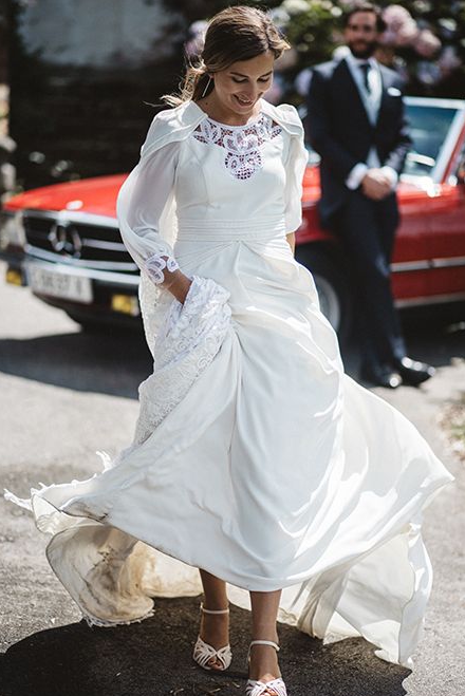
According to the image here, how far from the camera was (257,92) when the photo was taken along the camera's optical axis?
3.24m

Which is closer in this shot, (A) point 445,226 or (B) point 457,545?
(B) point 457,545

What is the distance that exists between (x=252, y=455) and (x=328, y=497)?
32 cm

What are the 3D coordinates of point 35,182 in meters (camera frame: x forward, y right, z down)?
(13.23, -2.40, -2.02)

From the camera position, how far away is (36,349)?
24.1 feet

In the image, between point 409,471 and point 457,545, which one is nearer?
point 409,471

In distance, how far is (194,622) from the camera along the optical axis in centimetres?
370

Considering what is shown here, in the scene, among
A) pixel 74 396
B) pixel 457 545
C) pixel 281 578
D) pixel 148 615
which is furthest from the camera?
pixel 74 396

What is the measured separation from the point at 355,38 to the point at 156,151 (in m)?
3.70

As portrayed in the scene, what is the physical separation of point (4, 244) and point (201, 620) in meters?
4.42

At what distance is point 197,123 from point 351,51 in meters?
3.69

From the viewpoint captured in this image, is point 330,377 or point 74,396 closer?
point 330,377

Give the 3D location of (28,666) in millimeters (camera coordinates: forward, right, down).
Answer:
(3308, -621, 970)

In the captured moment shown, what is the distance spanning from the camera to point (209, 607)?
11.1 feet

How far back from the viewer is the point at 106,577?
3532 mm

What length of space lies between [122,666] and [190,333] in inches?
41.5

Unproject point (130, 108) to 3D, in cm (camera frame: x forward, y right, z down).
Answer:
(1488, -140, -329)

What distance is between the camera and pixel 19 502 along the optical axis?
11.2ft

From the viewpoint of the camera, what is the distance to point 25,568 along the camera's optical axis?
13.2 feet

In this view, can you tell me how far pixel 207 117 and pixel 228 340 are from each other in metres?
0.69

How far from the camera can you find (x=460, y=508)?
16.3 ft

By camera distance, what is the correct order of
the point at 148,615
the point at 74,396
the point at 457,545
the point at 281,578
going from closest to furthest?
the point at 281,578 → the point at 148,615 → the point at 457,545 → the point at 74,396

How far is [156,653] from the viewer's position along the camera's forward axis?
11.4 feet
